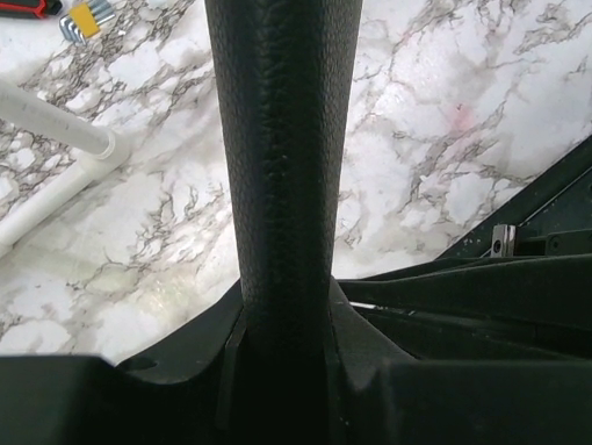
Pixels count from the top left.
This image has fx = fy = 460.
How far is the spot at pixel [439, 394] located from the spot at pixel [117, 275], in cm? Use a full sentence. As the crow flies, the spot at pixel [439, 394] to the spot at pixel [117, 275] is 50.0 centimetres.
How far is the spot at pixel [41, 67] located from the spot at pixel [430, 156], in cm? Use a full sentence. As the crow flies, the spot at pixel [41, 67] to the spot at pixel [430, 156] is 43.1 centimetres.
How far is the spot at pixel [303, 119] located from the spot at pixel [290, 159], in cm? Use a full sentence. As the crow flies, the spot at pixel [303, 119] to the spot at pixel [290, 159] is 0.7 centimetres.
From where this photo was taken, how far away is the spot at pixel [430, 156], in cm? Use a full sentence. The estimated depth of the spot at pixel [430, 156] from the camera is 46.7 centimetres.
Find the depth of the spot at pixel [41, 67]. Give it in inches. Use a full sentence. The spot at pixel [41, 67] sits 19.8 inches from the camera.
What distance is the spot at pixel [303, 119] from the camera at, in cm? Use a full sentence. In camera coordinates, the spot at pixel [303, 119] has a depth of 6.8 centimetres.
